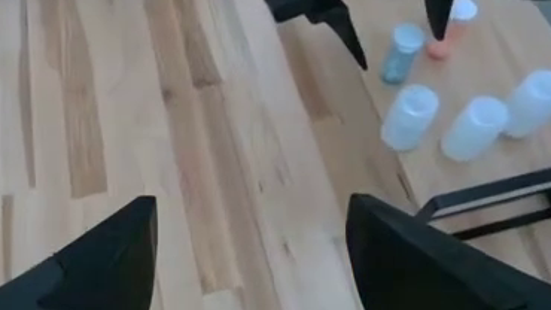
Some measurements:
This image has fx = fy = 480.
i need the depth for the spot at (12, 224)
Answer in cm. Tell me briefly. Answer: I'd estimate 55.4 centimetres.
Relative to the spot at (410, 233), how far back does the spot at (174, 111) sit? Answer in cm. Tell me briefly. Answer: Looks like 54.0 centimetres.
Depth of the spot at (5, 255) from the viewer? Answer in cm. Tell me briefly. Answer: Maybe 53.8 centimetres.
What is the distance between the camera and the spot at (258, 48)? Answer in cm. Tell me briefly. Answer: Depth: 67.6 centimetres.
